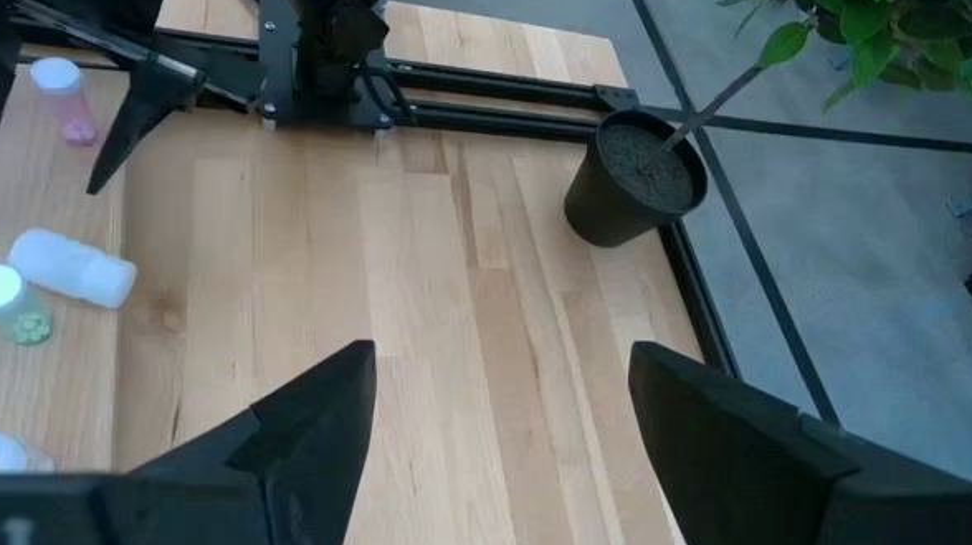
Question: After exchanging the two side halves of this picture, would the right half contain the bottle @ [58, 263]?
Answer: yes

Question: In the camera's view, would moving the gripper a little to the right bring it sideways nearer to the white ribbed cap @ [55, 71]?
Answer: no

